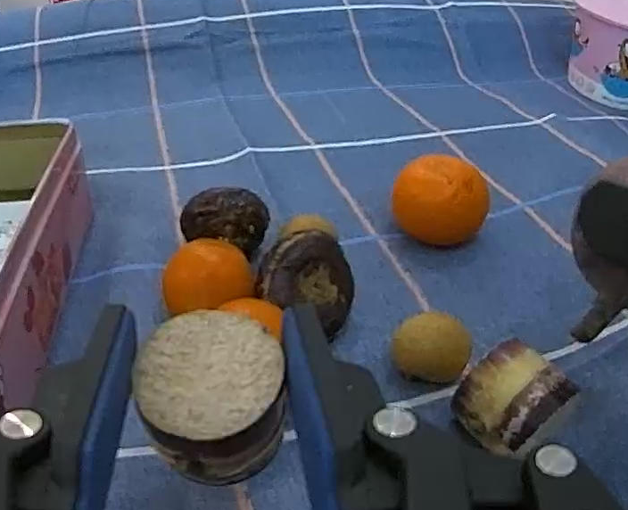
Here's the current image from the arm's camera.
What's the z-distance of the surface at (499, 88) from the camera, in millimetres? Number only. 434
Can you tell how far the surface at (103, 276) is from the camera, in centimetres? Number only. 22.0
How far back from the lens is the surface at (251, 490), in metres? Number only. 0.149
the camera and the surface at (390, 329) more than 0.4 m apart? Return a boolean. false
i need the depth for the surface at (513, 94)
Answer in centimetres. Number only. 42.6
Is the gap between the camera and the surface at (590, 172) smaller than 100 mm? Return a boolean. false
